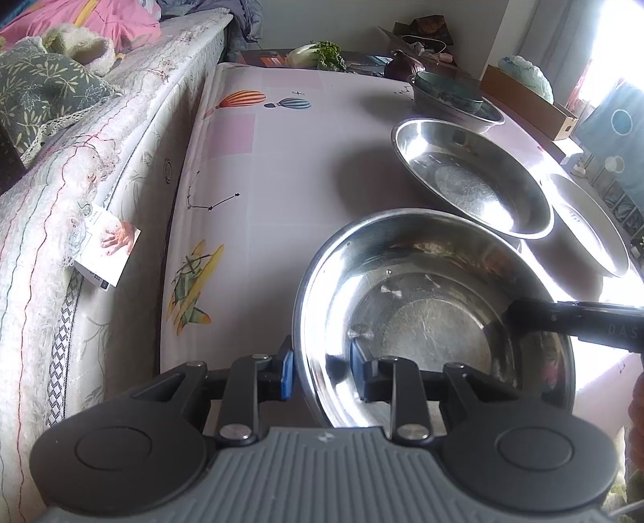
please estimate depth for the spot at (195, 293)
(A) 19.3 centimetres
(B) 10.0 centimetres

A

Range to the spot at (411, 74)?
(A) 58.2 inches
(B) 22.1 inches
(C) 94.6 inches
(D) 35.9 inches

B

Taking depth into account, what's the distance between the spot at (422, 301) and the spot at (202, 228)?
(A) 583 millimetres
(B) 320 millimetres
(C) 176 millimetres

C

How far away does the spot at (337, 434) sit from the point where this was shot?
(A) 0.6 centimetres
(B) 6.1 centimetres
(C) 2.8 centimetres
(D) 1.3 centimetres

B

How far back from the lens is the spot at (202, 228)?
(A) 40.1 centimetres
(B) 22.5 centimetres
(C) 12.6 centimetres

B

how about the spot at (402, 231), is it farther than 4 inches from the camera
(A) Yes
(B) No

A

